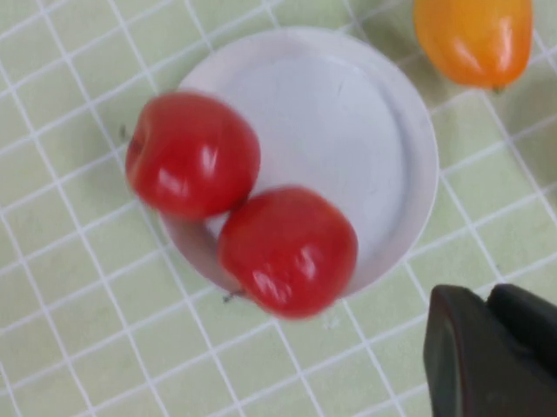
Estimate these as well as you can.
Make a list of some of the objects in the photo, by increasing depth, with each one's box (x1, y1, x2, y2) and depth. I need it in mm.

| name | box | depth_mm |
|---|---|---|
| red apple | [125, 92, 260, 220] | 289 |
| orange bell pepper | [413, 0, 533, 89] | 293 |
| white plate | [162, 28, 439, 295] | 360 |

